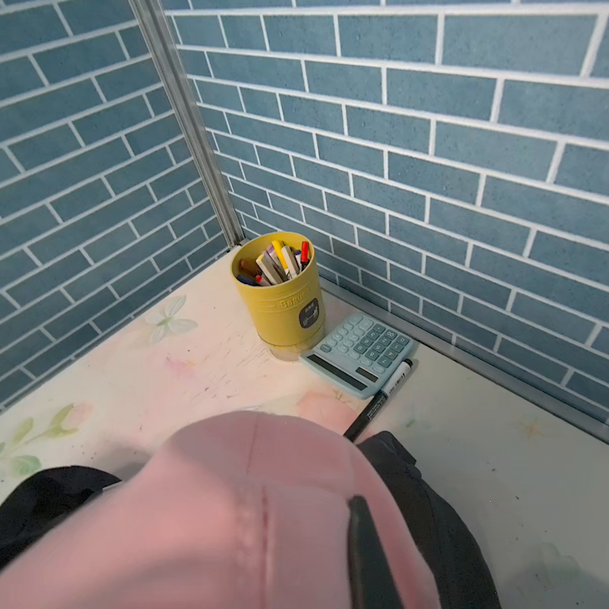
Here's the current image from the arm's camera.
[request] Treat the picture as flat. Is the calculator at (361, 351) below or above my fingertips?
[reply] above
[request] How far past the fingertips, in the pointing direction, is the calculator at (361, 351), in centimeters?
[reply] 37.8cm
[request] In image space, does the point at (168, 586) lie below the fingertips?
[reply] yes
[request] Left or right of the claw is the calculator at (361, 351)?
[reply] right
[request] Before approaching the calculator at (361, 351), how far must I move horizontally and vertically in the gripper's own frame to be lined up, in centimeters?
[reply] right: 3.3cm and down: 18.9cm
